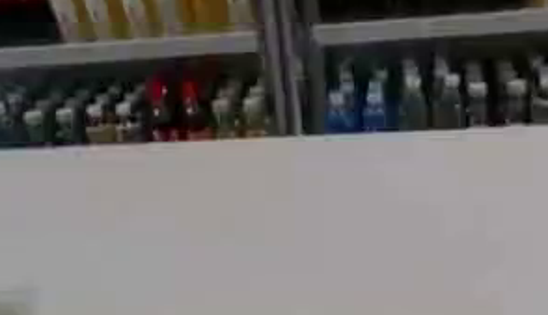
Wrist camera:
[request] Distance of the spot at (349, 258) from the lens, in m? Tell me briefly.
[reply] About 0.4 metres.
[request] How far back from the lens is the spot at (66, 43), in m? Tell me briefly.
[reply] About 1.4 metres from the camera.
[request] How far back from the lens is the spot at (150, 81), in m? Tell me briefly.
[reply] Roughly 1.4 metres from the viewpoint.
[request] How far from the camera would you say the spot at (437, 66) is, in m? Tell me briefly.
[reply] 1.3 metres.
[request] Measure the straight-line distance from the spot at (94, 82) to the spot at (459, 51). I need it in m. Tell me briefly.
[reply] My estimate is 0.9 metres.
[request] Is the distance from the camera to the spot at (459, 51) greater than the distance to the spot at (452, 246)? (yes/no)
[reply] yes
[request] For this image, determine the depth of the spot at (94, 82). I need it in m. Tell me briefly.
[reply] I'd estimate 1.6 metres.
